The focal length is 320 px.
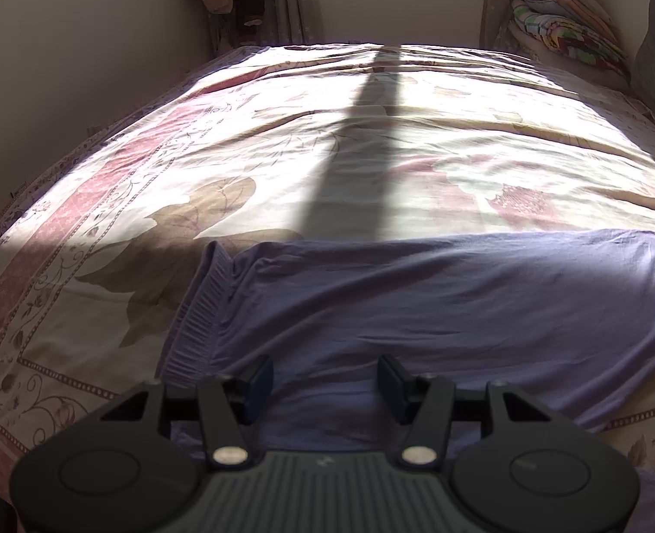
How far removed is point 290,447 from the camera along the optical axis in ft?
0.436

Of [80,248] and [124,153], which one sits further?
[124,153]

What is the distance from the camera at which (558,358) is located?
153 mm

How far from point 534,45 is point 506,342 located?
200.1cm

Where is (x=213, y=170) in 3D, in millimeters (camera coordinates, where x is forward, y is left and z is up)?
(354, 134, 115)

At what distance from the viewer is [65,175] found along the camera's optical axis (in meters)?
0.477

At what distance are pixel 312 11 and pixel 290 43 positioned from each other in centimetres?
29.3

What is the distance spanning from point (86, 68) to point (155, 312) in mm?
1637

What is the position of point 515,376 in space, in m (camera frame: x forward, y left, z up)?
(0.149, -0.104, -0.059)

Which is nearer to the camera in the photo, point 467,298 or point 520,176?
point 467,298

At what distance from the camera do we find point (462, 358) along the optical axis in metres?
0.161

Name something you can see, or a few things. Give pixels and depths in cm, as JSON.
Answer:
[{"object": "flowered bed", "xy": [329, 154], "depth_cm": 34.9}]

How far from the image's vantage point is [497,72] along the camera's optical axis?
0.754 metres

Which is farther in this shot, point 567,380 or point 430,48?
point 430,48

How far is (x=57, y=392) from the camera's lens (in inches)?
6.20

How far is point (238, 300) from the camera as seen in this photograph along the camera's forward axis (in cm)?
20.1

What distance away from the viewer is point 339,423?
0.141 m

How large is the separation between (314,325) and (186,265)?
12.2cm
